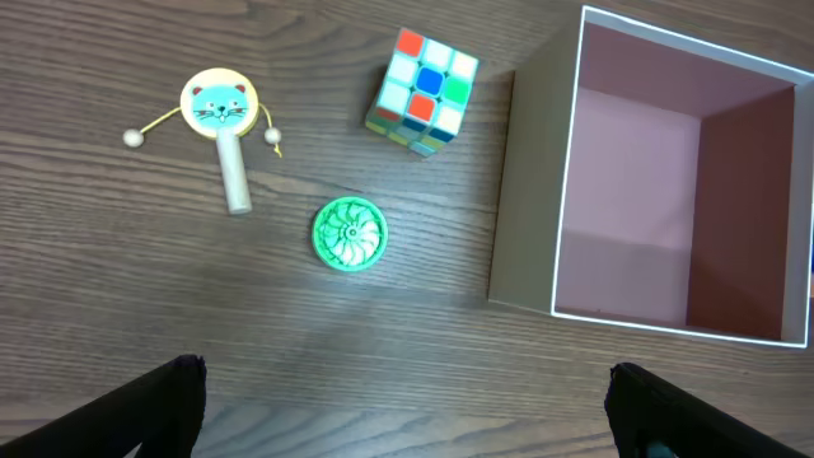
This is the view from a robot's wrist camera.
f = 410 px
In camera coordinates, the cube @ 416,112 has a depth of 10 inches.
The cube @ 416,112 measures 2 inches across.
